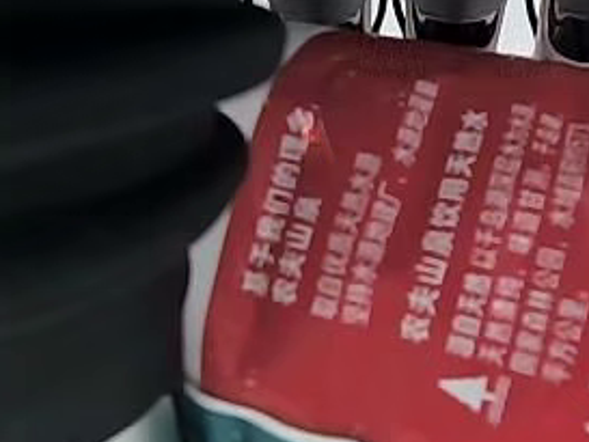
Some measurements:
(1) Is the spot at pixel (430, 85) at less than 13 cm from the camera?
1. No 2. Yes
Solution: 2.
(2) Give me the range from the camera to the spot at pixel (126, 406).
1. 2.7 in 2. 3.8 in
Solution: 1.
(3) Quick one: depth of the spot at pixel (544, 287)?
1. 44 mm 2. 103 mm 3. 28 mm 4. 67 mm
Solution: 4.
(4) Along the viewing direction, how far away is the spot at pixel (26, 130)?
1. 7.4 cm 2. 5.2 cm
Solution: 2.
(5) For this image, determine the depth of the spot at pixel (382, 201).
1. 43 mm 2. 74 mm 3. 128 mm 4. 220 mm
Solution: 2.
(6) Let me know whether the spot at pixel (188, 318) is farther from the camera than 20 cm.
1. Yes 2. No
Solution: 2.
